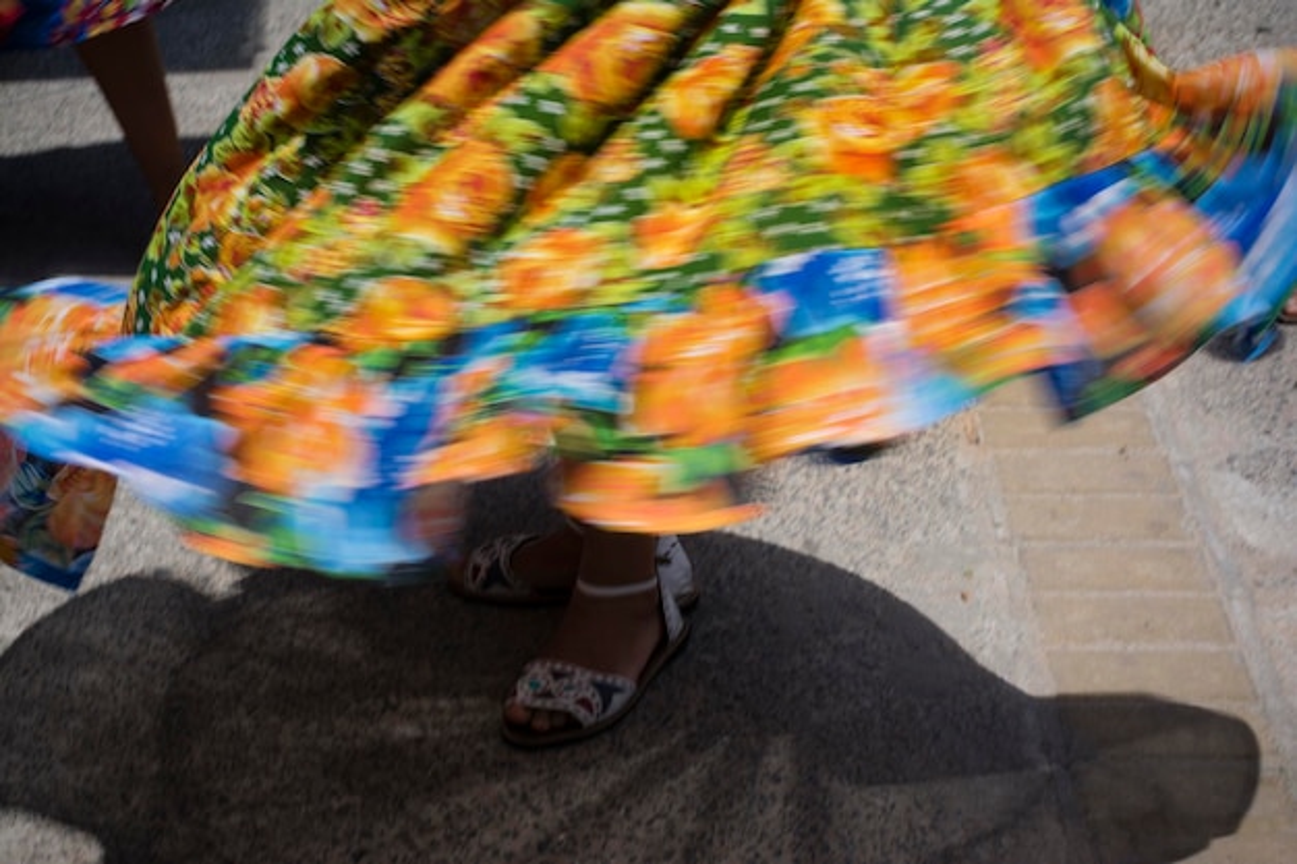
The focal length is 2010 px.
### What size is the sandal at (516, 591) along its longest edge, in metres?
0.23 metres

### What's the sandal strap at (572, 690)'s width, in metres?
0.04 metres

